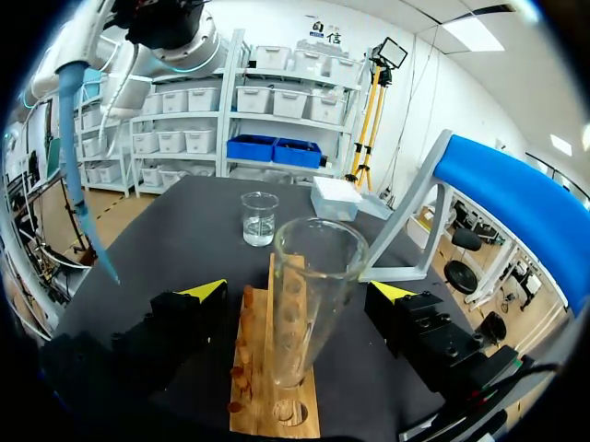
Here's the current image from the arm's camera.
Looking through the camera, pixel [182, 133] is about 1572mm away.
The z-distance from the camera to pixel [305, 126] is 2061mm.
Pixel [353, 347] sits 198mm from the camera.
From where the picture was taken, pixel [266, 151] is about 1601mm away.
Along the camera's viewing axis, pixel [304, 187] is 640mm out.
